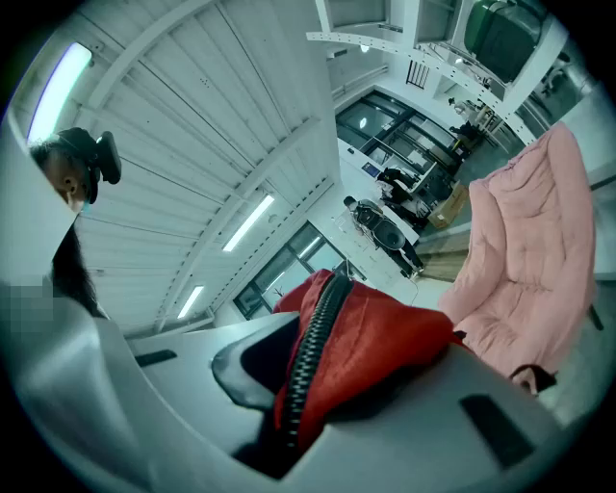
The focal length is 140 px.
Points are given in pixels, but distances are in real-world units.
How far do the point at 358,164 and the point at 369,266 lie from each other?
2.690 m

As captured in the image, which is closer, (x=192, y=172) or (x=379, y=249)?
(x=192, y=172)

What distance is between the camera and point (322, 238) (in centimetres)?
384.6

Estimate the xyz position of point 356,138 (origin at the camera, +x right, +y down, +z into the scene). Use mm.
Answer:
(1520, -3470, 4120)

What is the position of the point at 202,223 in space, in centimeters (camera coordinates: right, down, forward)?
(-162.2, -27.7, 187.7)

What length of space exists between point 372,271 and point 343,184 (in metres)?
2.254

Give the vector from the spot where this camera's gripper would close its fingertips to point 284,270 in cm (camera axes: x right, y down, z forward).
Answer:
(-73.2, 72.2, 387.2)

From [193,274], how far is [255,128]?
286.1cm

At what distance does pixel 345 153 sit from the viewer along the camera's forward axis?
367.3cm

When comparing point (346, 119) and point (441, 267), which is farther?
point (346, 119)

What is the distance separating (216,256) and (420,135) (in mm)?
6750

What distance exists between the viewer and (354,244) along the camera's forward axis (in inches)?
116.50

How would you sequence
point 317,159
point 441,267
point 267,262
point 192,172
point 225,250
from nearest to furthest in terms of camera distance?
point 192,172
point 441,267
point 225,250
point 317,159
point 267,262

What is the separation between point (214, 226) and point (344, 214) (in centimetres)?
250.2

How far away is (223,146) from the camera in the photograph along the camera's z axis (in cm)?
134.3

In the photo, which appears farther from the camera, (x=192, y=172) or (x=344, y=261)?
(x=344, y=261)

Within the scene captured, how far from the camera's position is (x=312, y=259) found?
12.614 feet

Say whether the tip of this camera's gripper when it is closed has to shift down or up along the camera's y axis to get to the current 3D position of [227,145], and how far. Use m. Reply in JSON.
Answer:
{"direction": "up", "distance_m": 1.172}

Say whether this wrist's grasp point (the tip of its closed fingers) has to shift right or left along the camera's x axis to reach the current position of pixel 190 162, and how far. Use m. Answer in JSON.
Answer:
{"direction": "left", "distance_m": 1.289}

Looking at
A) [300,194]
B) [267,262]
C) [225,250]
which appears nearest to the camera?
[225,250]

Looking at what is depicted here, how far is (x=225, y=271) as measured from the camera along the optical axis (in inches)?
131.22

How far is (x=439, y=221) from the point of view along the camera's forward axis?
184.5 cm

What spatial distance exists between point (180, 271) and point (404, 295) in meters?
3.810

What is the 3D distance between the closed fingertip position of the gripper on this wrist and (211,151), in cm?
192.4

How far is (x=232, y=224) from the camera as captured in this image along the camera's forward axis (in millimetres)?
2419

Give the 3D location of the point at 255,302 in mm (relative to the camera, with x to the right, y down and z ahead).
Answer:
(-1663, 1819, 4030)

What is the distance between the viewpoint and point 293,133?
1821 mm
